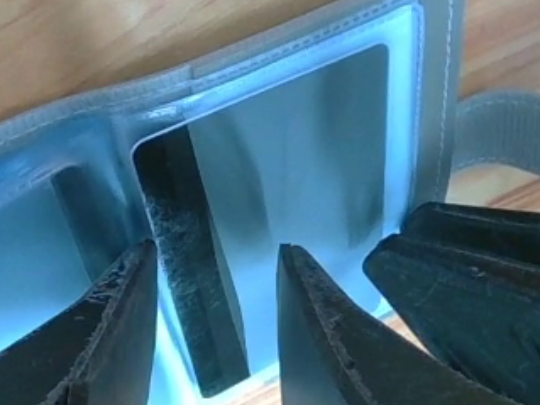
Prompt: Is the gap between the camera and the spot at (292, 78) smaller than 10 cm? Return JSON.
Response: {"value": false}

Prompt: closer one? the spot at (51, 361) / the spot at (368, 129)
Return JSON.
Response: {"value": "spot at (51, 361)"}

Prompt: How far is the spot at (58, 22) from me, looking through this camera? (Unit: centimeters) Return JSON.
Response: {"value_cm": 11.7}

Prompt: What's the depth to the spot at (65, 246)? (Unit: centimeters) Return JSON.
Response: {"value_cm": 13.4}

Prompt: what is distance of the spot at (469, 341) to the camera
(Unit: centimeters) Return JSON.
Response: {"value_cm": 15.9}

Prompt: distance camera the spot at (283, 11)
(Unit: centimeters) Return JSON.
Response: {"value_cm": 13.6}

